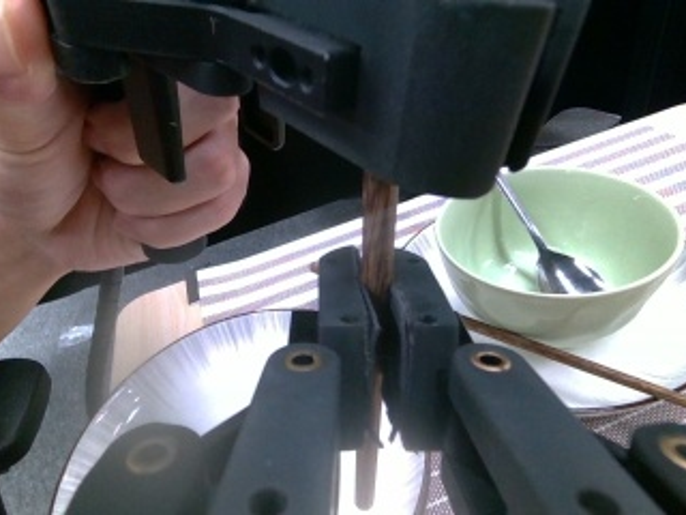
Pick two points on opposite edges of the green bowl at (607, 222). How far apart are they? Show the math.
Real span ≈ 11.7 cm
Edges: (461, 295), (671, 208)
Span in the image = sqrt((671 - 461)^2 + (295 - 208)^2) = 227 px
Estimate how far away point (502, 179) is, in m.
0.296
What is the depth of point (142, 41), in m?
0.076
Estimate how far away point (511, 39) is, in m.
0.051
